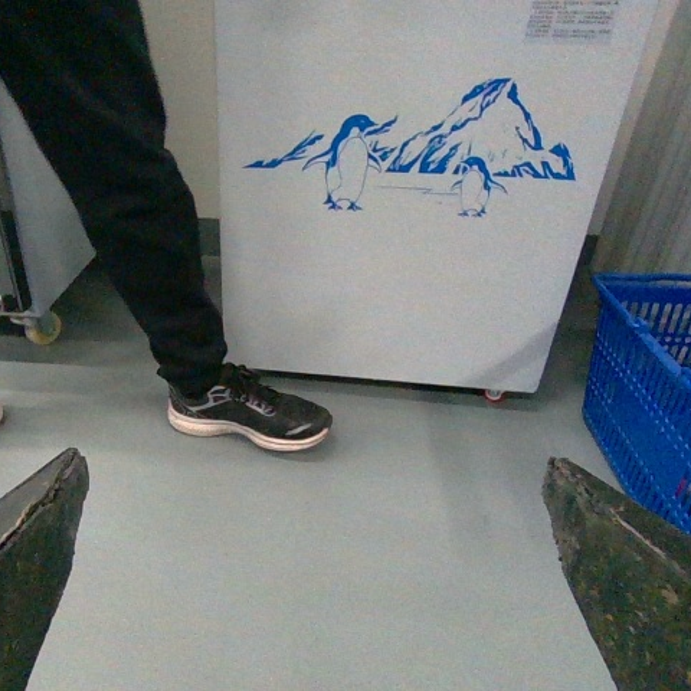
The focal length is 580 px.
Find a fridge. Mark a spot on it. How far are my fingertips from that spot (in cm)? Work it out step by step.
Where the fingertips would meet: pixel (313, 474), depth ≈ 10.2 cm
Fridge: pixel (408, 189), depth ≈ 80.3 cm
Forward = object depth − fingertip depth = 80.3 − 10.2 = 70.1 cm
Right of the fingertips ≈ 19.4 cm
Down from the fingertips ≈ -25.1 cm
Straight-line distance = √(forward² + right² + down²) = √(70.1² + 19.4² + (-25.1)²) = 76.9 cm
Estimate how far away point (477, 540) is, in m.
0.745
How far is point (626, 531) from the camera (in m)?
0.079
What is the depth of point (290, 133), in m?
0.794
